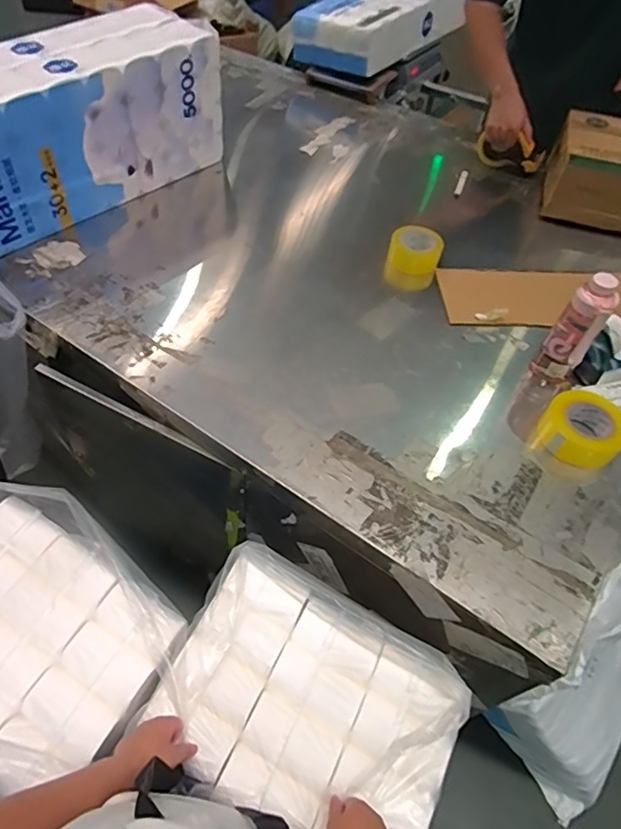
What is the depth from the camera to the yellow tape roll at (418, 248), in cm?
124.5
